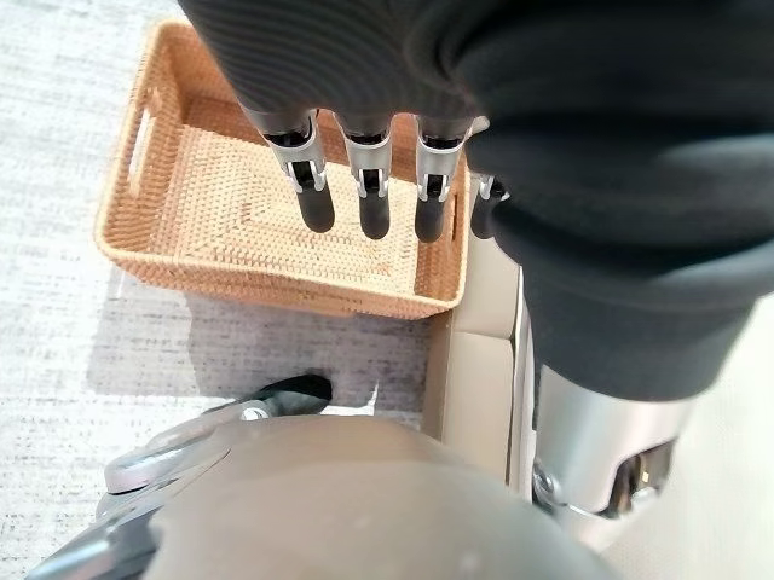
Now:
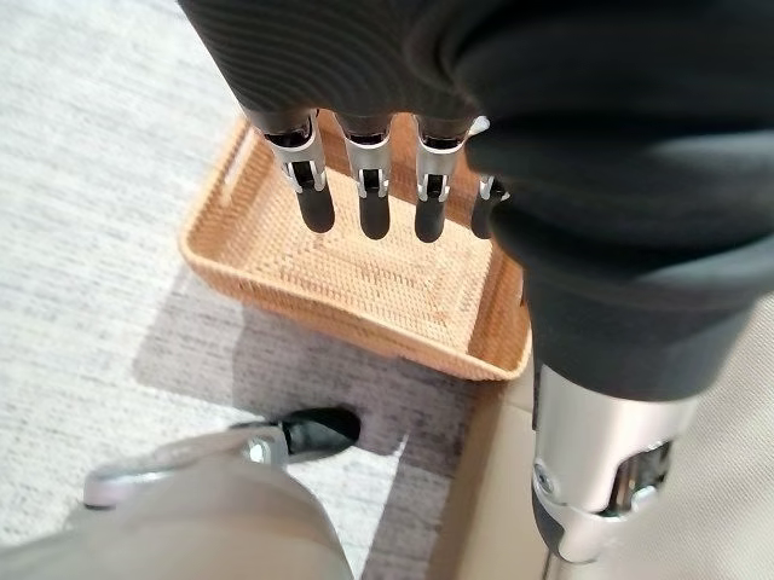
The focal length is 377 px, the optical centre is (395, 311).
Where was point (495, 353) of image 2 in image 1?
[437, 289]
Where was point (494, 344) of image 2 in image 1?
[436, 282]
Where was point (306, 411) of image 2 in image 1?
[276, 384]
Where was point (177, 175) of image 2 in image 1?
[82, 177]
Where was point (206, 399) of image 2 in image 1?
[171, 394]
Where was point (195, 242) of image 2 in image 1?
[113, 238]
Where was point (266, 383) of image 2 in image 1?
[229, 366]
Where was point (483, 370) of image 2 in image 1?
[428, 306]
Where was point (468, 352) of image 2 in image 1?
[415, 294]
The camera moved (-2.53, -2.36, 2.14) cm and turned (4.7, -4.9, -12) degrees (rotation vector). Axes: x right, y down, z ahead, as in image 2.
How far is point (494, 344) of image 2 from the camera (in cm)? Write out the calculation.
Same point in image 1: (436, 282)
Lens distortion: small
With the camera's turn undone = (436, 282) rotated by (-4.7, 4.9, 12) degrees = (471, 325)
Parallax in x = 471 - 494 = -23 px
Pixels from centre = 471 - 395 = 76 px
Depth = (focal length * move right - pixels from centre * move ahead) / parallax = (377 * (-2.53) - 76 * 2.14) / (-23) = (-953.81 - 162.64) / (-23) = -1116.45 / (-23) = 48.5 cm
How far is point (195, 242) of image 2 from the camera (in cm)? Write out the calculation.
Same point in image 1: (113, 238)
Lens distortion: small
With the camera's turn undone = (113, 238) rotated by (-4.7, 4.9, 12) degrees = (181, 223)
Parallax in y = 223 - 242 = -19 px
Pixels from centre = 223 - 311 = -88 px
Depth = (focal length * move down - pixels from centre * move ahead) / parallax = (377 * (-2.36) - (-88) * 2.14) / (-19) = (-889.72 - (-188.32)) / (-19) = -701.4 / (-19) = 36.9 cm
